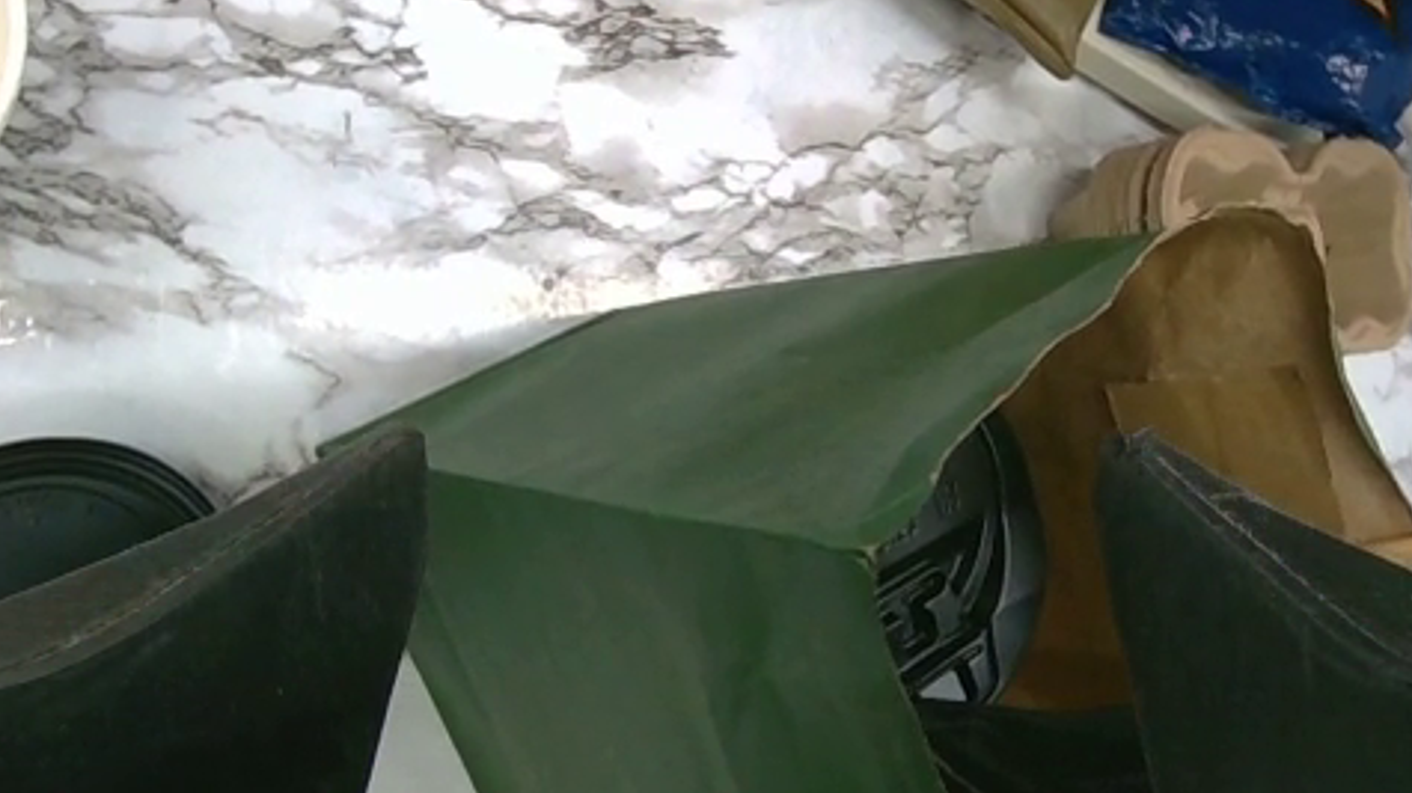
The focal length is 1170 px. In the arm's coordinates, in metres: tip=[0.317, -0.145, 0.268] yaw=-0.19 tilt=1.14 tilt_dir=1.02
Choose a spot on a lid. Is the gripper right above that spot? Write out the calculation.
Lid: pixel (19, 515)
Spot straight below the gripper: (277, 459)
Gap right in the picture ≈ -0.066 m
Gap up in the picture ≈ -0.014 m
Picture right, in the arm's axes = (cos(yaw), sin(yaw)) = (cos(-0.19), sin(-0.19)) = (0.982, -0.189)
Picture up, in the arm's axes = (-sin(yaw), cos(yaw)) = (0.189, 0.982)
Move = gap right * picture right + gap up * picture up = -0.066 * (0.982, -0.189) + (-0.014) * (0.189, 0.982) = (-0.067, -0.001) m
New position = tip + move = (0.317, -0.145) + (-0.067, -0.001) = (0.250, -0.146) m
Length of the move = sqrt((-0.067)^2 + (-0.001)^2) = 0.067 m
Lined up (within 0.02 m)? 0.067 >= 0.02, so no
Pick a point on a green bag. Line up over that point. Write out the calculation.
Green bag: pixel (780, 470)
Spot straight below the gripper: (277, 459)
Gap right in the picture ≈ 0.013 m
Gap up in the picture ≈ -0.002 m
Picture right, in the arm's axes = (cos(yaw), sin(yaw)) = (cos(-0.19), sin(-0.19)) = (0.982, -0.189)
Picture up, in the arm's axes = (-sin(yaw), cos(yaw)) = (0.189, 0.982)
Move = gap right * picture right + gap up * picture up = 0.013 * (0.982, -0.189) + (-0.002) * (0.189, 0.982) = (0.012, -0.004) m
New position = tip + move = (0.317, -0.145) + (0.012, -0.004) = (0.329, -0.149) m
Length of the move = sqrt(0.012^2 + (-0.004)^2) = 0.013 m
Lined up already (within 0.02 m)? 0.013 < 0.02, so yes
